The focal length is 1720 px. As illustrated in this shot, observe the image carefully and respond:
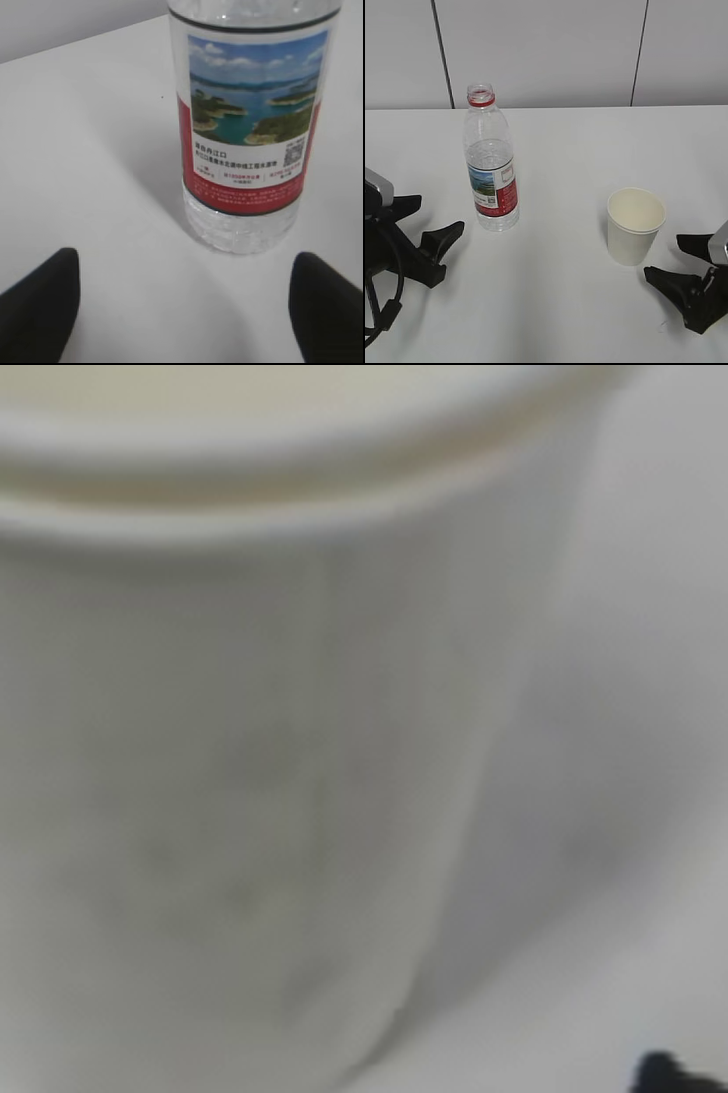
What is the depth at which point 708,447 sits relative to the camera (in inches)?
9.94

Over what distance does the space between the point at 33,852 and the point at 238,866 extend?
1.6cm

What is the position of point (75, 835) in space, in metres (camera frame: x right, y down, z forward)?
(-0.022, 0.008, 0.131)

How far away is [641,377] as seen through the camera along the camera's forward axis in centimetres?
26.4

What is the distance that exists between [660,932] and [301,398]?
0.232ft

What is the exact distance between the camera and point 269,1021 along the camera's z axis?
15.6cm

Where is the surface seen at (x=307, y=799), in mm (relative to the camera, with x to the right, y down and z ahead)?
(-4, 5, 131)

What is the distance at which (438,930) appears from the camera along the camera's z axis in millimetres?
188

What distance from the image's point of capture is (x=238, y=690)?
119 millimetres

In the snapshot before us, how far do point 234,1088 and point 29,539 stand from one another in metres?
0.074

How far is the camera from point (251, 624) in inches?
4.48

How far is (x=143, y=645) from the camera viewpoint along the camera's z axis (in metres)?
0.114

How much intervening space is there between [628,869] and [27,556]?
10.6 cm

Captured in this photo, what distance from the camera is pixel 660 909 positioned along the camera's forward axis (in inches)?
7.63

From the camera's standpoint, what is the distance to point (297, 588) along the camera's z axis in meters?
0.114

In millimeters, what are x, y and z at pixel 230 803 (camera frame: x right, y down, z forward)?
(-10, 5, 128)
